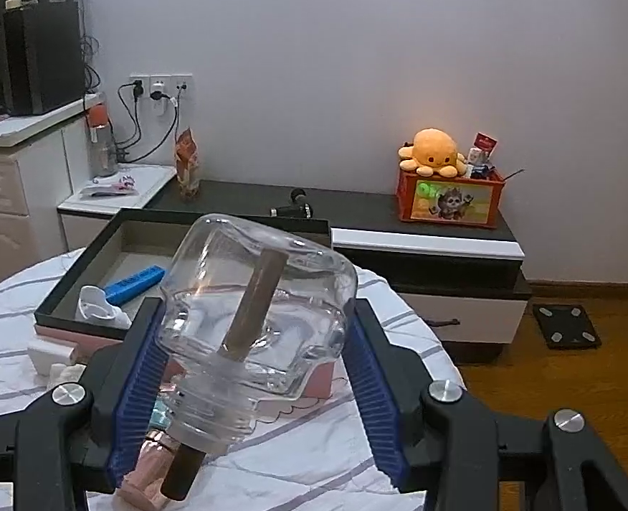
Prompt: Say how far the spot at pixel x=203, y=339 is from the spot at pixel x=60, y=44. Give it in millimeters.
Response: approximately 1490mm

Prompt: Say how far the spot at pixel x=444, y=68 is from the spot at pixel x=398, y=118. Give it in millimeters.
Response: approximately 231mm

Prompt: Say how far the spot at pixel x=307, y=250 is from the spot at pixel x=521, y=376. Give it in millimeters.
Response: approximately 1433mm

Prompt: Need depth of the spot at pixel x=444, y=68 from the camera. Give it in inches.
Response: approximately 51.2in

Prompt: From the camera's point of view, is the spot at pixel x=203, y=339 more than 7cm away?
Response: yes

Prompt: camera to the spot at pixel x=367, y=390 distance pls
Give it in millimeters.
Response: approximately 97mm

